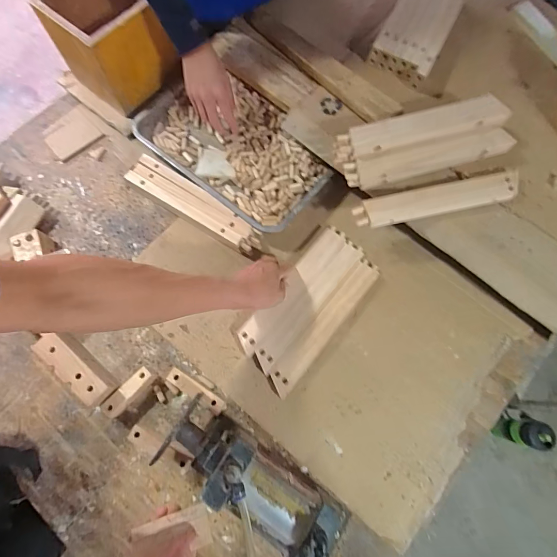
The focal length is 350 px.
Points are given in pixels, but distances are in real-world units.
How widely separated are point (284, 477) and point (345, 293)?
31.8 cm

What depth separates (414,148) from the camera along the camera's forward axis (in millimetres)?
624

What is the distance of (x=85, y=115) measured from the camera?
0.771 meters

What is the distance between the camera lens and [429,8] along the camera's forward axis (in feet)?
2.336

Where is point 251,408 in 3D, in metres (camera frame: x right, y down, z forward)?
(-0.046, 0.224, 0.610)

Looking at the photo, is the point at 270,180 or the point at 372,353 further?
the point at 270,180

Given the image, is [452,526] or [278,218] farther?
[452,526]

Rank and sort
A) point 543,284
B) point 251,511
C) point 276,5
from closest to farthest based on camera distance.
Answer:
1. point 251,511
2. point 543,284
3. point 276,5

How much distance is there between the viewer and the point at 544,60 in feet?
2.425

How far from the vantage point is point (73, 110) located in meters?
0.772

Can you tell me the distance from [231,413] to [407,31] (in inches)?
31.11

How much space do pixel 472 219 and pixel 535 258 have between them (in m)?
0.126

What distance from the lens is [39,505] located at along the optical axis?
564 millimetres

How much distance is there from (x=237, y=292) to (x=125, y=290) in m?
0.157

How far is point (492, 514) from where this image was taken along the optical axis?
4.027 ft

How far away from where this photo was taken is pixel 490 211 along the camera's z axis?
634 millimetres

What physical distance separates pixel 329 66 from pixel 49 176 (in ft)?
2.007

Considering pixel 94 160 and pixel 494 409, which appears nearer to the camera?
pixel 494 409

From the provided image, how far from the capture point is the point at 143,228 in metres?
0.708

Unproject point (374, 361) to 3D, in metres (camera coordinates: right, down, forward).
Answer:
(0.173, 0.150, 0.640)

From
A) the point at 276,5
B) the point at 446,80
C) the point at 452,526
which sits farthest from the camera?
the point at 452,526

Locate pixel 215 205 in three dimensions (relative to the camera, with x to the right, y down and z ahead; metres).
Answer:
(-0.119, -0.138, 0.672)

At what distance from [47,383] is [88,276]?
0.374 m
